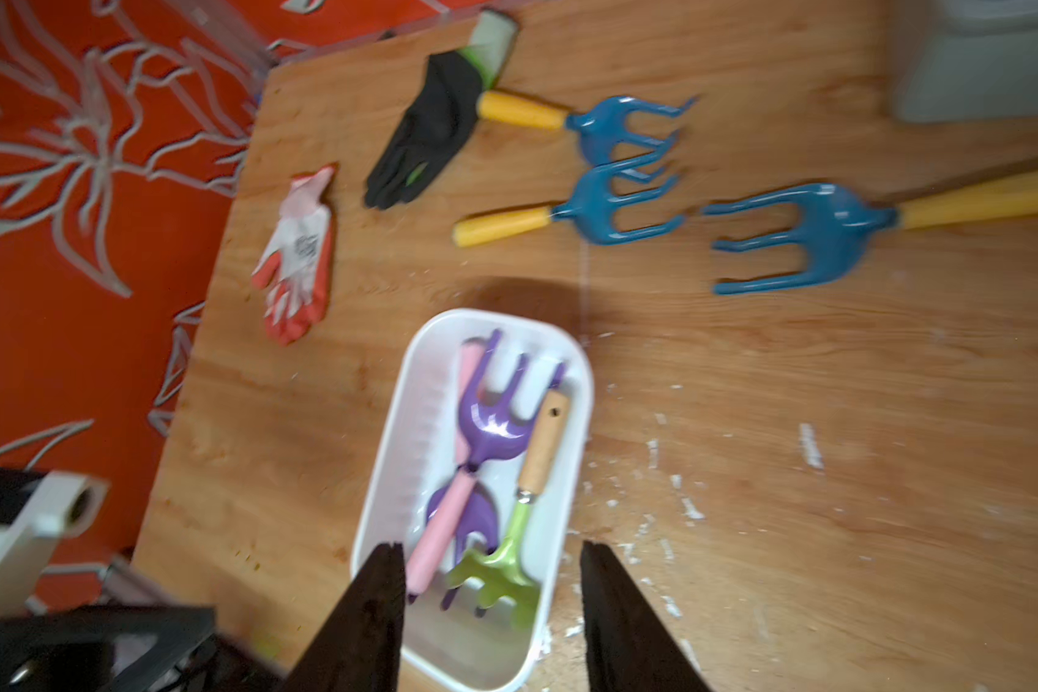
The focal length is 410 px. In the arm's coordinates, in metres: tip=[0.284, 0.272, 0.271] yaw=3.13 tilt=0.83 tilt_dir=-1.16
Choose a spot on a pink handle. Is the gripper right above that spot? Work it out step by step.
Pink handle: pixel (442, 526)
Going straight down, the gripper lands at: (636, 495)
Gap right in the picture ≈ -0.158 m
Gap up in the picture ≈ -0.028 m
Picture right, in the arm's axes = (cos(yaw), sin(yaw)) = (cos(3.13), sin(3.13)) = (-1.000, 0.012)
Picture up, in the arm's axes = (-sin(yaw), cos(yaw)) = (-0.012, -1.000)
Move = gap right * picture right + gap up * picture up = -0.158 * (-1.000, 0.012) + (-0.028) * (-0.012, -1.000) = (0.158, 0.026) m
Goal = tip + move = (0.284, 0.272) + (0.158, 0.026) = (0.442, 0.298) m
Length of the move = sqrt(0.158^2 + 0.026^2) = 0.160 m
Lined up (within 0.02 m)? 0.160 >= 0.02, so no
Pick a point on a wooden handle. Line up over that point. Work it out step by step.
Wooden handle: pixel (556, 403)
Going straight down, the gripper lands at: (636, 495)
Gap right in the picture ≈ -0.057 m
Gap up in the picture ≈ 0.066 m
Picture right, in the arm's axes = (cos(yaw), sin(yaw)) = (cos(3.13), sin(3.13)) = (-1.000, 0.012)
Picture up, in the arm's axes = (-sin(yaw), cos(yaw)) = (-0.012, -1.000)
Move = gap right * picture right + gap up * picture up = -0.057 * (-1.000, 0.012) + 0.066 * (-0.012, -1.000) = (0.056, -0.067) m
Goal = tip + move = (0.284, 0.272) + (0.056, -0.067) = (0.340, 0.205) m
Length of the move = sqrt(0.056^2 + (-0.067)^2) = 0.087 m
Lined up before moving (within 0.02 m)? 0.087 >= 0.02, so no
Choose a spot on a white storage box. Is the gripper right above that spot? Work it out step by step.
White storage box: pixel (474, 654)
Going straight down, the gripper lands at: (636, 495)
Gap right in the picture ≈ -0.118 m
Gap up in the picture ≈ -0.105 m
Picture right, in the arm's axes = (cos(yaw), sin(yaw)) = (cos(3.13), sin(3.13)) = (-1.000, 0.012)
Picture up, in the arm's axes = (-sin(yaw), cos(yaw)) = (-0.012, -1.000)
Move = gap right * picture right + gap up * picture up = -0.118 * (-1.000, 0.012) + (-0.105) * (-0.012, -1.000) = (0.119, 0.104) m
Goal = tip + move = (0.284, 0.272) + (0.119, 0.104) = (0.403, 0.376) m
Length of the move = sqrt(0.119^2 + 0.104^2) = 0.158 m
Lined up (within 0.02 m)? 0.158 >= 0.02, so no
